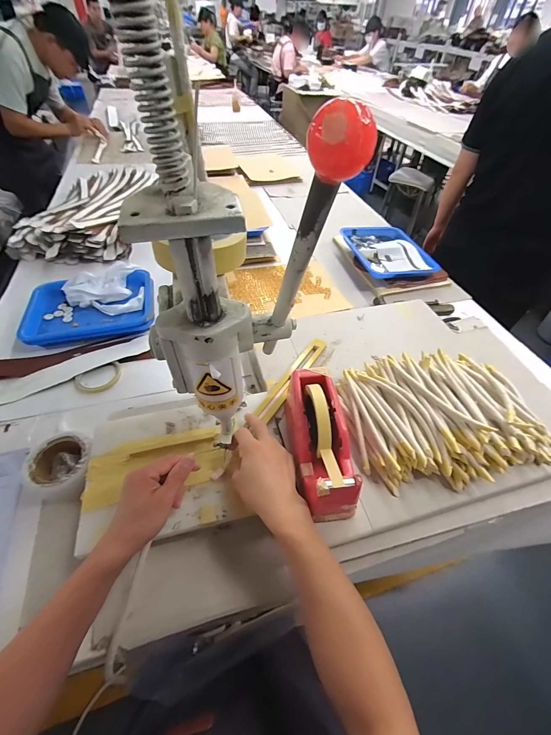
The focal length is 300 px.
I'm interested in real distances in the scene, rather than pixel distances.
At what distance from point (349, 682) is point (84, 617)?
289mm

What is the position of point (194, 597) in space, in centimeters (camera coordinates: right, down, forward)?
(-11.1, 31.5, 41.5)

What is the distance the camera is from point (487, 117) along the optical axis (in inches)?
32.04

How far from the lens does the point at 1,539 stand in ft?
1.43

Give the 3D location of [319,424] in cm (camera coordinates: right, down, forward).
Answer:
(5.8, 7.5, 39.5)

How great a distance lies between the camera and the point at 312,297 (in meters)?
0.82

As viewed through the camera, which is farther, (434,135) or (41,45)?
(434,135)

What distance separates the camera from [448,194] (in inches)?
40.41

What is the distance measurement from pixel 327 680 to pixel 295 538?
134mm

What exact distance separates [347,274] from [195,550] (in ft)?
2.59

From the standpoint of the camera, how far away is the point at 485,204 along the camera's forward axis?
89.6 cm

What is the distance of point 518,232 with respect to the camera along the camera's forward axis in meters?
0.87

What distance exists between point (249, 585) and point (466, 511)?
1.097 ft

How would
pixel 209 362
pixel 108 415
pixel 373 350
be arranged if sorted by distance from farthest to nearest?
1. pixel 373 350
2. pixel 108 415
3. pixel 209 362

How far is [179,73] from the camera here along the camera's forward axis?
0.24m

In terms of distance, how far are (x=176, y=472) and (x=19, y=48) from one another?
1.84 m

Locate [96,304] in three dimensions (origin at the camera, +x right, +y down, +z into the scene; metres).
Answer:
(-0.426, -0.150, 0.721)

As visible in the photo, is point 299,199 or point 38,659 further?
point 299,199

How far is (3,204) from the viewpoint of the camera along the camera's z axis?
5.843 ft

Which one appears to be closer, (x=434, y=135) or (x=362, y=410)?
(x=362, y=410)

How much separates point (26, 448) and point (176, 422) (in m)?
0.26

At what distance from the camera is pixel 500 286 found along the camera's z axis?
3.100 feet

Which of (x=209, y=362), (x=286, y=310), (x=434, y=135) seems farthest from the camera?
(x=434, y=135)
